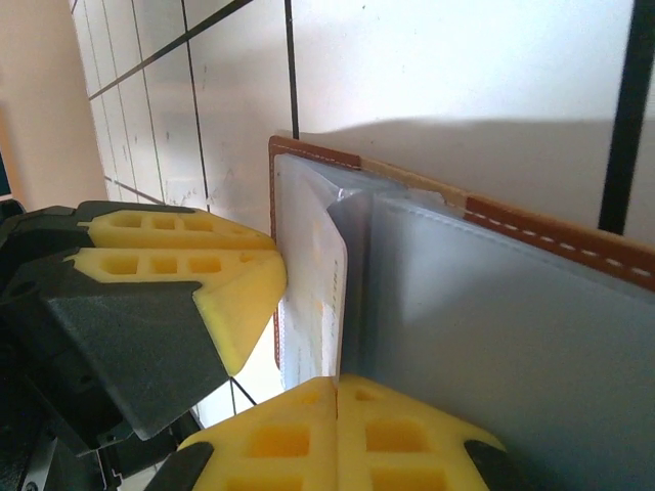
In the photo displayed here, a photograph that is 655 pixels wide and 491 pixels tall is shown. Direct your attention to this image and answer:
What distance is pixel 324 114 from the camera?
125mm

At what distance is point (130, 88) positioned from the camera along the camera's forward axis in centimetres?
32.6

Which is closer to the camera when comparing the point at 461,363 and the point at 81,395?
the point at 461,363

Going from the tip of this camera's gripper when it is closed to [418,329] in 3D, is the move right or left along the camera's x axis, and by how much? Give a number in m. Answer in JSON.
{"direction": "right", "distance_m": 0.019}

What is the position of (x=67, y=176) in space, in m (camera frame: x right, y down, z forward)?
(-0.380, -0.107, 0.585)

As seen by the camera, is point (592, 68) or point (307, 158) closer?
point (592, 68)

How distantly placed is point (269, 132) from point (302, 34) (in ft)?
0.130

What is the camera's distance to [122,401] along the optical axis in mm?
116

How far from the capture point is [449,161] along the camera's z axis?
0.299 feet

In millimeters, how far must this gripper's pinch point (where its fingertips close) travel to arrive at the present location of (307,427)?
25

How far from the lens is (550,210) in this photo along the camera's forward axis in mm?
75

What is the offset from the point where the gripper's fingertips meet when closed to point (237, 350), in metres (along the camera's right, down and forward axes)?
(-0.029, -0.004, 0.031)

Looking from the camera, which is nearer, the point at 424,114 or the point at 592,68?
the point at 592,68

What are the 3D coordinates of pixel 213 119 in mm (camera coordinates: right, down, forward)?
(-56, -64, 198)

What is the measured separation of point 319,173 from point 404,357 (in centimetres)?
5.2

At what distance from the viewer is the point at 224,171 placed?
0.200 metres

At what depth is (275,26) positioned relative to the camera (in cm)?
13.7

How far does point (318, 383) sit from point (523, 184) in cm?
5.7

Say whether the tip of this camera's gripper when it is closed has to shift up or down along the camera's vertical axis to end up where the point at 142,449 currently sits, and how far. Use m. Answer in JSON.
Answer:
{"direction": "down", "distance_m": 0.168}

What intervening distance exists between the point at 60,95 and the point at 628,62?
2.236 feet

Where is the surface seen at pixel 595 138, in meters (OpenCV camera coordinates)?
(0.045, -0.019, 0.067)

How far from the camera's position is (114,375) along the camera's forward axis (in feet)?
0.365

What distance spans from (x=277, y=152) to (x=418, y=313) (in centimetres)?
8.7

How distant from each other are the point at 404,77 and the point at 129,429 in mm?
133

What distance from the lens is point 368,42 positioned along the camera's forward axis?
104mm

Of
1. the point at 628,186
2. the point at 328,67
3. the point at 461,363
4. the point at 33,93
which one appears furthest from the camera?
the point at 33,93

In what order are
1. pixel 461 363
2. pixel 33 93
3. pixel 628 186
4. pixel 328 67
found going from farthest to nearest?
1. pixel 33 93
2. pixel 328 67
3. pixel 461 363
4. pixel 628 186
